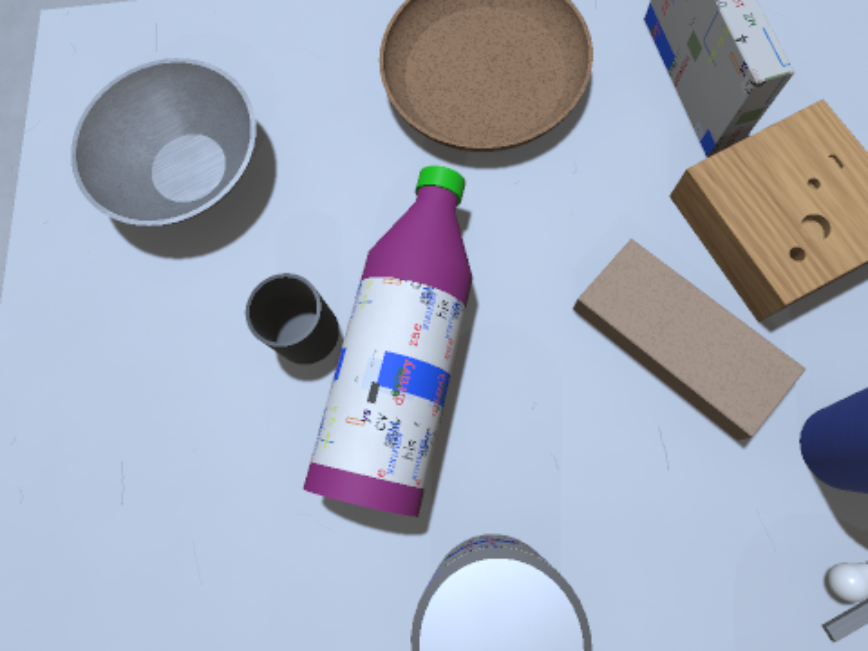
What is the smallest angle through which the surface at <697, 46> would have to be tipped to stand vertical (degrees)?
0

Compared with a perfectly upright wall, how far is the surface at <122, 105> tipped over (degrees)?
36

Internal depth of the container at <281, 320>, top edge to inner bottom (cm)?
4.7

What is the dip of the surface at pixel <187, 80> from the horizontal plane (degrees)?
55

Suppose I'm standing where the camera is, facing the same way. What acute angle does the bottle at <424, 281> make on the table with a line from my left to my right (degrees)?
77

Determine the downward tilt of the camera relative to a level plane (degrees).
74

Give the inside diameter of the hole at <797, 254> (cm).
0.9

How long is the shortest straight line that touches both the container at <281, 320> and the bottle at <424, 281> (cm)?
1.4

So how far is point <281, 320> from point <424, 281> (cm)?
11.5

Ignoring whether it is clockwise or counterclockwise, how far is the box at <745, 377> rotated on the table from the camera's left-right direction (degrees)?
42

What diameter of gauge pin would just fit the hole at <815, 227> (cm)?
1.7

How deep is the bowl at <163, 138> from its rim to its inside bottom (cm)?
3.7

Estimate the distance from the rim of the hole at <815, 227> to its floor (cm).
0.7

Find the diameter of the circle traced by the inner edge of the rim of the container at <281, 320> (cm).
4.0

